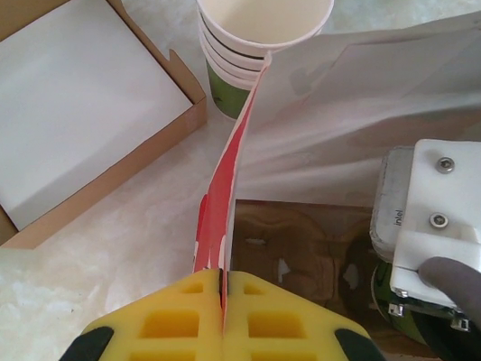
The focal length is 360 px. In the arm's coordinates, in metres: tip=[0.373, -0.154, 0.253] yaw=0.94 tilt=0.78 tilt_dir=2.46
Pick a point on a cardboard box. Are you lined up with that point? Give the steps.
Cardboard box: pixel (101, 180)
Going straight down, the gripper lands at: (210, 282)
Gap right in the picture: about -0.094 m
Gap up in the picture: about 0.079 m
Picture right, in the arm's axes = (cos(yaw), sin(yaw)) = (cos(0.94), sin(0.94)) = (0.590, 0.808)
Picture up, in the arm's axes = (-sin(yaw), cos(yaw)) = (-0.808, 0.590)
Move = gap right * picture right + gap up * picture up = -0.094 * (0.590, 0.808) + 0.079 * (-0.808, 0.590) = (-0.119, -0.029) m
Goal = tip + move = (0.373, -0.154) + (-0.119, -0.029) = (0.254, -0.183) m
Length of the move = sqrt((-0.119)^2 + (-0.029)^2) = 0.122 m
Lined up (within 0.02 m)? 0.122 >= 0.02, so no
